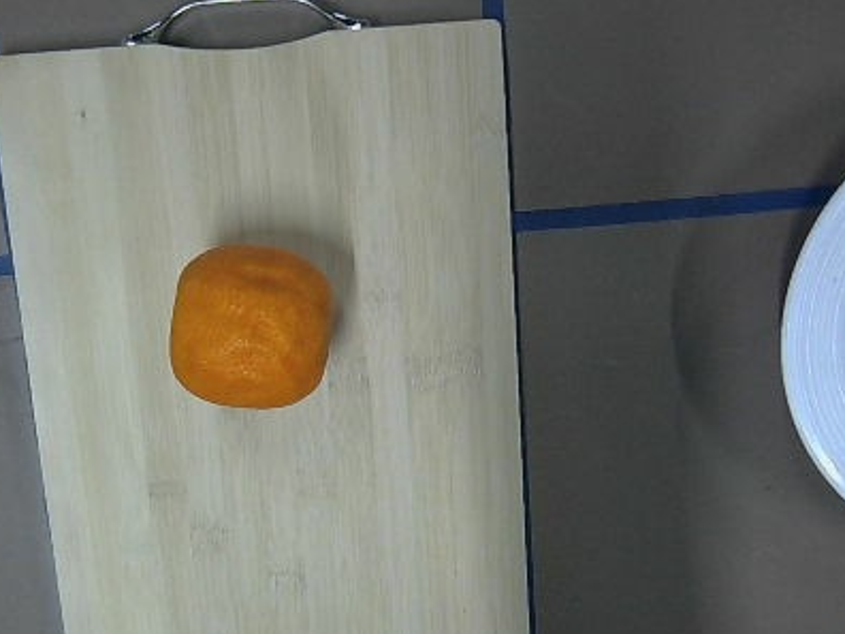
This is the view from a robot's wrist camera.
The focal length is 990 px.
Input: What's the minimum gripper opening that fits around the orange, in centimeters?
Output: roughly 6.9 cm
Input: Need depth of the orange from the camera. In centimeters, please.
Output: roughly 41.9 cm
